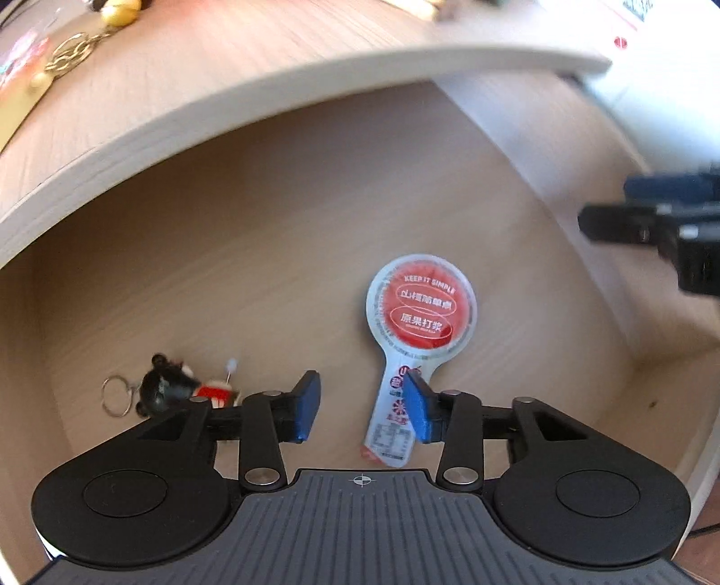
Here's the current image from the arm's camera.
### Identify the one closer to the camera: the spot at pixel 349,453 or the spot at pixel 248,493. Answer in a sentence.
Of the spot at pixel 349,453 and the spot at pixel 248,493, the lower depth value goes to the spot at pixel 248,493.

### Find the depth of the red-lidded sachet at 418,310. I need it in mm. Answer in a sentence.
The red-lidded sachet at 418,310 is at a depth of 154 mm.

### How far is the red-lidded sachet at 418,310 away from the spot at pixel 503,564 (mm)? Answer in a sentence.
The real-world distance between the red-lidded sachet at 418,310 and the spot at pixel 503,564 is approximately 123 mm.

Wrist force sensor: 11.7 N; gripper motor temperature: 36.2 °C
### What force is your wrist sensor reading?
My wrist force sensor is reading 11.7 N.

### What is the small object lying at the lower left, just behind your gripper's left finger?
A small black and red figure keychain

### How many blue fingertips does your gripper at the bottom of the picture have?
Two

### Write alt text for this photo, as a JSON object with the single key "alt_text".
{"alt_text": "A robot gripper reaching into an open wooden drawer that holds a red and white paddle-shaped packet and a small keychain."}

